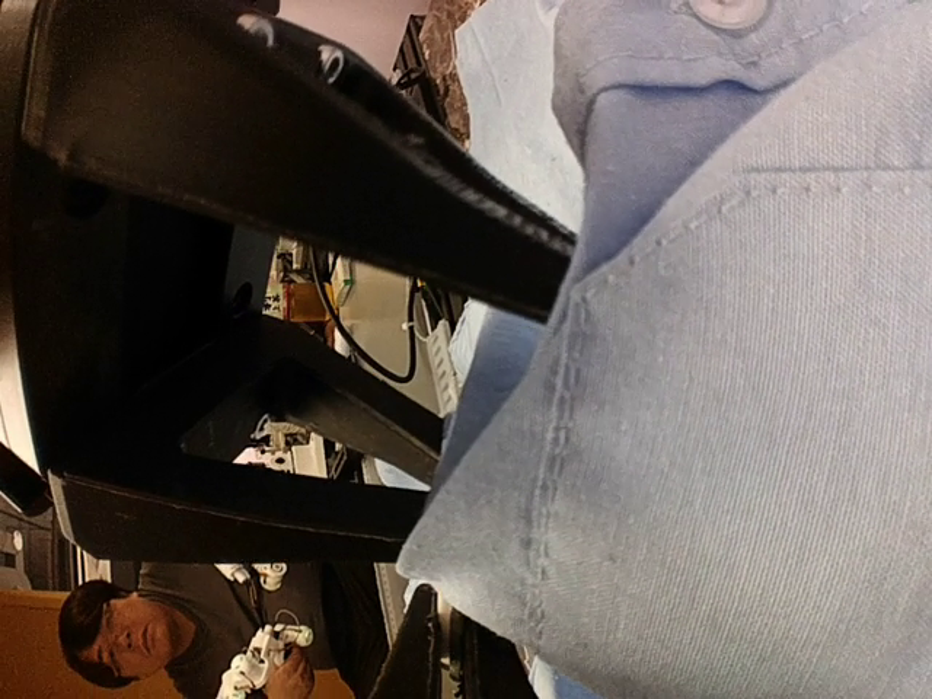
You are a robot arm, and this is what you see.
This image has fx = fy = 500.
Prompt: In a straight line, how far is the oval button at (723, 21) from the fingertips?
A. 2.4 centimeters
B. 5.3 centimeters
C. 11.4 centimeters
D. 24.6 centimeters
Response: C

